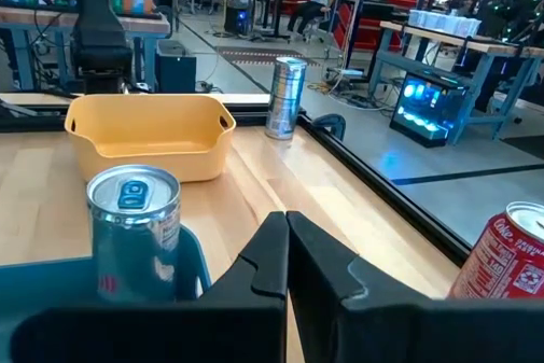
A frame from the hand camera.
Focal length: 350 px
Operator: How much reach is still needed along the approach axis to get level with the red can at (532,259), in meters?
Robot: Close to 0.100 meters.
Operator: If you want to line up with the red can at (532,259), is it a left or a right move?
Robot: I'd say right.
